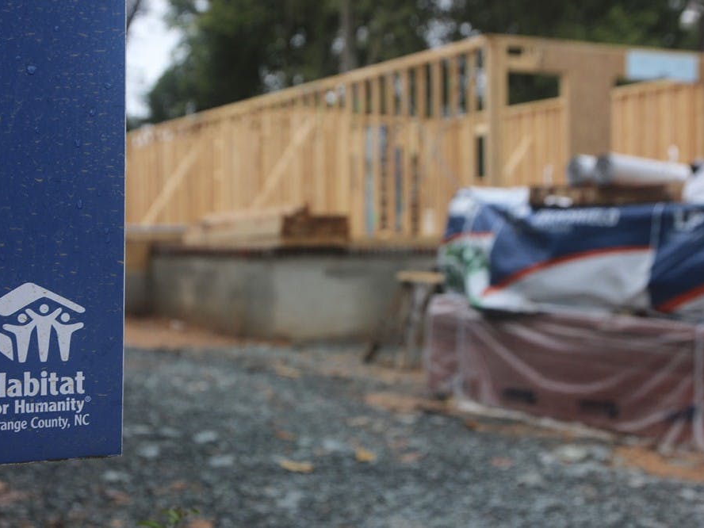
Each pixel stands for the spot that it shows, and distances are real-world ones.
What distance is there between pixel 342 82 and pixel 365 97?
0.39 m

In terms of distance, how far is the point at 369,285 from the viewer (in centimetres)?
1094

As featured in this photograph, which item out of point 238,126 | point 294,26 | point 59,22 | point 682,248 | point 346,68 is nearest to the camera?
point 59,22

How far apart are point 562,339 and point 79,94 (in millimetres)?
5190

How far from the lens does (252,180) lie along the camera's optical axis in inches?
523

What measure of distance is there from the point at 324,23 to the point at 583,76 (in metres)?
21.8

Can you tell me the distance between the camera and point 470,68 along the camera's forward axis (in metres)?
9.23

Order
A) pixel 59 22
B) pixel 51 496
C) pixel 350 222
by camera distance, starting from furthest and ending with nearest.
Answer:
pixel 350 222, pixel 51 496, pixel 59 22

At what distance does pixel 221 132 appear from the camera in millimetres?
14339

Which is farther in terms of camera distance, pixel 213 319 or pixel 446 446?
pixel 213 319

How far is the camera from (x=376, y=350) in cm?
938

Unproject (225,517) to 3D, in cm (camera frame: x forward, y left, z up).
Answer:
(399, 56, -111)

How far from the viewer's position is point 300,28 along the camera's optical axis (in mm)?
30093

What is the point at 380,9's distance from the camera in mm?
26198

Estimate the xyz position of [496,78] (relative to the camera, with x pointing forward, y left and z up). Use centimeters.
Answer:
(857, -136, 174)

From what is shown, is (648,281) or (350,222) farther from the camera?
(350,222)

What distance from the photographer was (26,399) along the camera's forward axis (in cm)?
137

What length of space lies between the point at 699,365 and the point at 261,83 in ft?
88.9

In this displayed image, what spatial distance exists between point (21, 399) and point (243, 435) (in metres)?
4.35

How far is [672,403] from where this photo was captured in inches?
218

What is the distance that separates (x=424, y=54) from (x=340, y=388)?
4434 millimetres

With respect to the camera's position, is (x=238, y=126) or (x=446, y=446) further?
(x=238, y=126)

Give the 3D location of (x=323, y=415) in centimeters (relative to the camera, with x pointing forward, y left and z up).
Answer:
(642, 20, -107)
